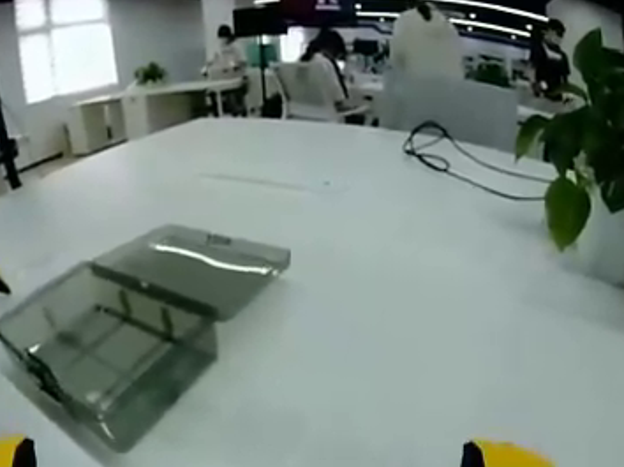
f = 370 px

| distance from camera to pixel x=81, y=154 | 415.9 centimetres |
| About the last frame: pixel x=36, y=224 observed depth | 50.1 centimetres |
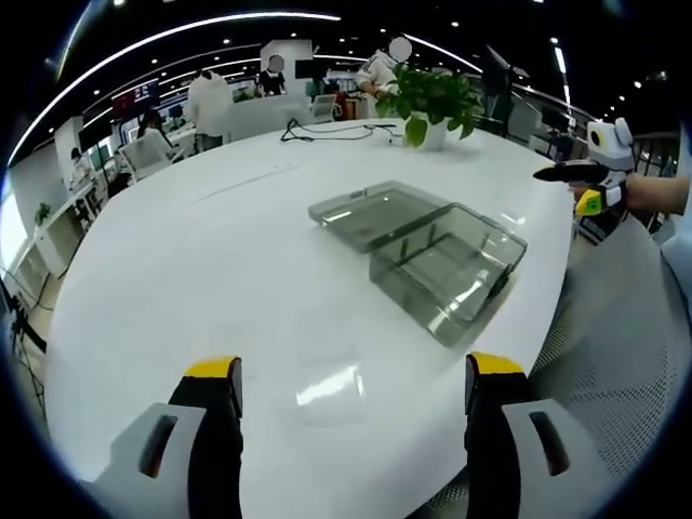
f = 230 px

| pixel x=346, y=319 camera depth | 19.9 centimetres |
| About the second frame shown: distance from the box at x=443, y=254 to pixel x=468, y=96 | 58.3 centimetres |
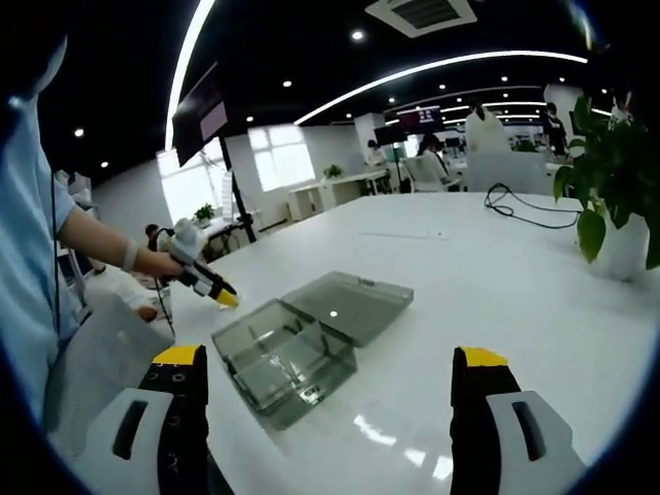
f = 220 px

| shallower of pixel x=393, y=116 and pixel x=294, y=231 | Pixel x=294, y=231 |
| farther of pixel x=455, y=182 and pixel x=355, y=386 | Pixel x=455, y=182 |
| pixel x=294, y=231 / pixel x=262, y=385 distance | 75.4 centimetres |
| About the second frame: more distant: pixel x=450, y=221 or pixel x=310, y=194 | Pixel x=310, y=194 |
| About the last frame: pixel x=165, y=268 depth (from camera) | 32.1 centimetres |
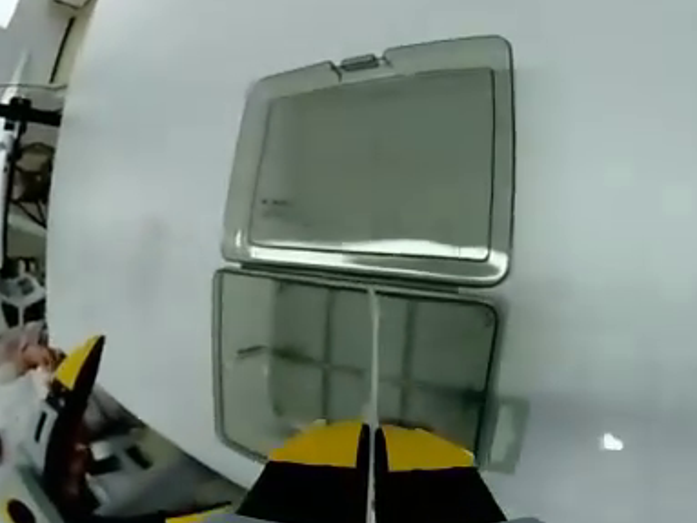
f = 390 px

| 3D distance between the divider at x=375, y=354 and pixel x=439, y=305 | 4.6 centimetres |
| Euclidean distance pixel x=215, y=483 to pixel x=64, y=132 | 65.1 centimetres |
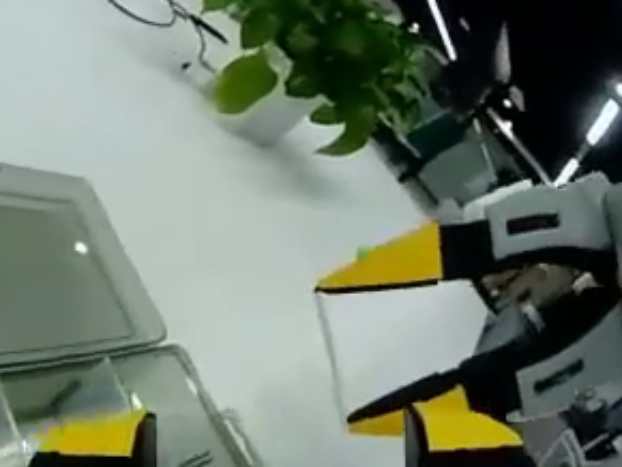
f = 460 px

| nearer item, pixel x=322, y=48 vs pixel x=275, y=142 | Pixel x=322, y=48 |
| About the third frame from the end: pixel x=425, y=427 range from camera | 12.6 centimetres |
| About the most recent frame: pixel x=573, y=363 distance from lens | 15.7 centimetres |
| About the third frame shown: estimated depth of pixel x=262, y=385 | 19.5 centimetres |
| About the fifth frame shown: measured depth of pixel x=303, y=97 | 60.3 centimetres |
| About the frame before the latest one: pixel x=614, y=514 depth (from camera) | 13.8 centimetres |
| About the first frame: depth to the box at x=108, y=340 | 27.2 centimetres |
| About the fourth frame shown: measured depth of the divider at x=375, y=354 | 21.0 centimetres |
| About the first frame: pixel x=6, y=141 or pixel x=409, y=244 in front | Pixel x=409, y=244 |
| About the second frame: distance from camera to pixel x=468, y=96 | 49.1 centimetres |
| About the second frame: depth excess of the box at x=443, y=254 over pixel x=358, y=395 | 11.8 centimetres |
